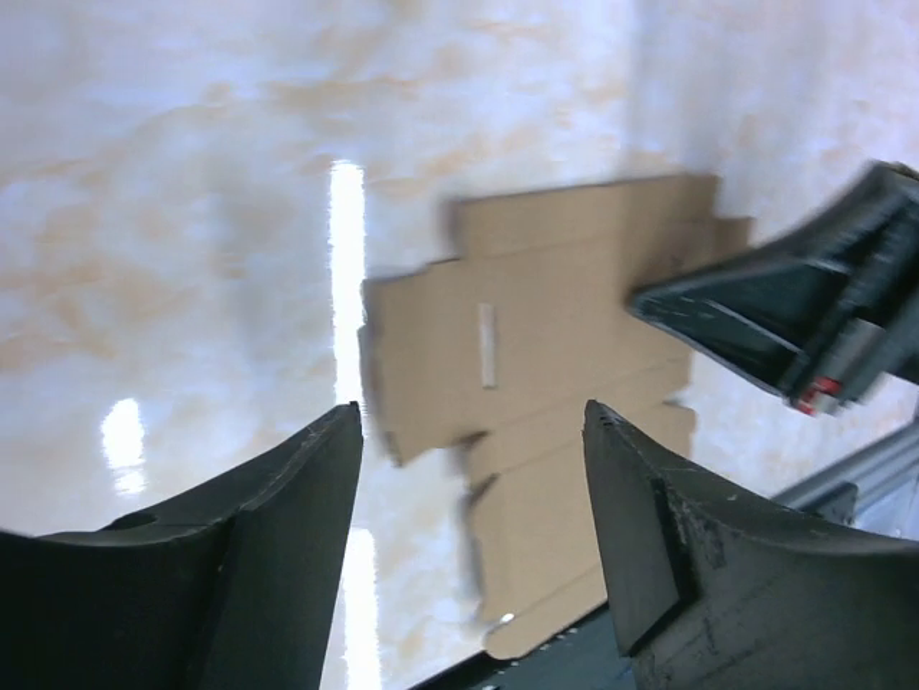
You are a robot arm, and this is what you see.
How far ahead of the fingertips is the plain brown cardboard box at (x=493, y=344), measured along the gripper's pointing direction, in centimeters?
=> ~8.0 cm
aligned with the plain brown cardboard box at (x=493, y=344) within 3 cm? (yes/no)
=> No
